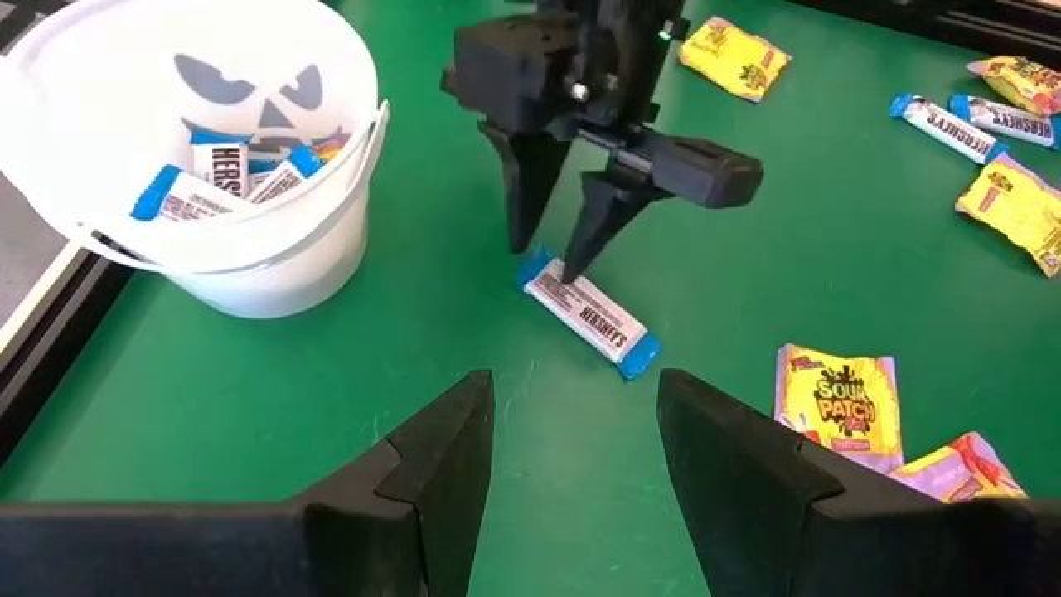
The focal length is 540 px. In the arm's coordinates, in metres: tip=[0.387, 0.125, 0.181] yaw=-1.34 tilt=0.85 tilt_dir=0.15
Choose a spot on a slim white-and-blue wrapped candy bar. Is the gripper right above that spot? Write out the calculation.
Slim white-and-blue wrapped candy bar: pixel (589, 315)
Where the gripper would land: (523, 514)
Offset right in the image: about 0.037 m
Offset up in the image: about 0.109 m
Image right, in the arm's axes = (cos(yaw), sin(yaw)) = (cos(-1.34), sin(-1.34)) = (0.229, -0.973)
Image up, in the arm's axes = (-sin(yaw), cos(yaw)) = (0.973, 0.229)
Move = offset right * image right + offset up * image up = 0.037 * (0.229, -0.973) + 0.109 * (0.973, 0.229) = (0.115, -0.011) m
New position = tip + move = (0.387, 0.125) + (0.115, -0.011) = (0.502, 0.114) m
Distance to move = sqrt(0.115^2 + (-0.011)^2) = 0.116 m
Lined up (within 0.02 m)? 0.116 >= 0.02, so no
